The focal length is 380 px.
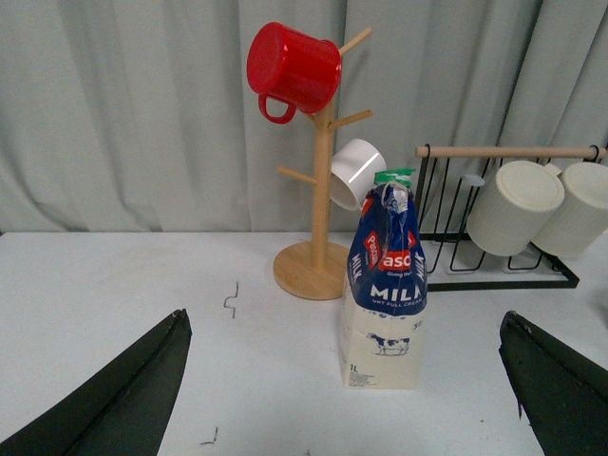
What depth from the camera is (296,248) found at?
0.56 metres

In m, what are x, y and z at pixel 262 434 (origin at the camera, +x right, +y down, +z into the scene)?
(-0.037, 0.180, 0.337)

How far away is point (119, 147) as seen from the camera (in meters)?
0.52

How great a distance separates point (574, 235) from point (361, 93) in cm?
31.3

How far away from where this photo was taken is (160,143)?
20.10 inches

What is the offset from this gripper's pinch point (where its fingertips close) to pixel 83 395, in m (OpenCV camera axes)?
(-0.049, 0.008, -0.034)

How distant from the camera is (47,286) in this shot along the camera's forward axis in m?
0.50

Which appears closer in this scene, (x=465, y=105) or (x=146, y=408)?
(x=146, y=408)

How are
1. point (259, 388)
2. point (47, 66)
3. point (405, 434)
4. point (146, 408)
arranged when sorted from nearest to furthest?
point (146, 408), point (405, 434), point (259, 388), point (47, 66)

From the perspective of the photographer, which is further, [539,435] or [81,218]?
[81,218]

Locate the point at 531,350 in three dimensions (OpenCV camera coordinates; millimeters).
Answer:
(52, 27, 87)

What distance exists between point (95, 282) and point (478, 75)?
57.4 cm

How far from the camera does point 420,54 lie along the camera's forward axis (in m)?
0.46

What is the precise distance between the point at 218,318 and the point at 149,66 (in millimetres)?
314

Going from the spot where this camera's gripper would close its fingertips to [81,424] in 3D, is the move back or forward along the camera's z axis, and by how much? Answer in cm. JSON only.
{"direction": "back", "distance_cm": 4.0}

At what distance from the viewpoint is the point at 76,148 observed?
20.02 inches

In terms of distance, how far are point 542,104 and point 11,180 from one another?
0.75 m

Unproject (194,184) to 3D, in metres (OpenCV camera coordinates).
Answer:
(-0.161, -0.072, 0.558)

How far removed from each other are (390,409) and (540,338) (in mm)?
311

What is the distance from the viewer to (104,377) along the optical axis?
73 millimetres

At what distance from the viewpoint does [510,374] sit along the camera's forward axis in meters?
0.10

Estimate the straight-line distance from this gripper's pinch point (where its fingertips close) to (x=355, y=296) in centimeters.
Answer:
23.3

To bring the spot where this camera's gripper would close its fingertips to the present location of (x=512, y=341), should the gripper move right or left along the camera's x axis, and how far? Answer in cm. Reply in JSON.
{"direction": "right", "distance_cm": 4.3}

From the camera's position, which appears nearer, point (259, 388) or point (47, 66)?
point (259, 388)

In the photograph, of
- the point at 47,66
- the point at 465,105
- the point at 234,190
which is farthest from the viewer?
the point at 234,190

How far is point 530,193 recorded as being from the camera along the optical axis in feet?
1.37

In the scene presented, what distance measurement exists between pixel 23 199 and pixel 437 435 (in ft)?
2.07
